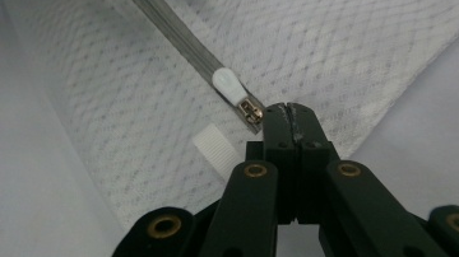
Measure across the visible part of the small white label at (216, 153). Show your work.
Real size ≈ 1.1 cm
Opposite edges: (207, 161), (229, 142)
Size in the image = √((229 − 207)² + (161 − 142)²) = 29 px
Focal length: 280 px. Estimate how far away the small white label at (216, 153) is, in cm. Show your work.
Distance from the camera = focal length × real size / size in the image = 280 × 1.1 / 29 = 10.6 cm
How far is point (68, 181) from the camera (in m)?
0.14
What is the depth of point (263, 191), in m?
0.06
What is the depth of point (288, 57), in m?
0.13
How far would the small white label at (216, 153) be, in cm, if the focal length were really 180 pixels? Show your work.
Distance from the camera = focal length × real size / size in the image = 180 × 1.1 / 29 = 6.8 cm
